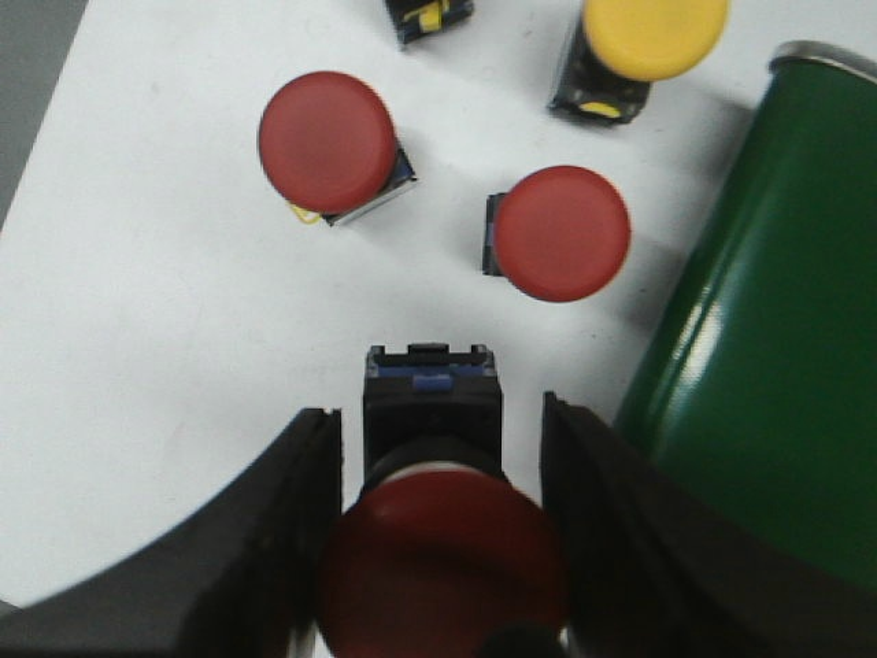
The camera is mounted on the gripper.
### With only rightward moves allowed in the camera's view, which of the yellow button at (647, 40) or the red button at (326, 137) should be moved to close the gap between them?
The red button.

### Asked which side of the yellow button at (647, 40) the red button at (326, 137) is on, which answer would be the truth, right or left?
Left.

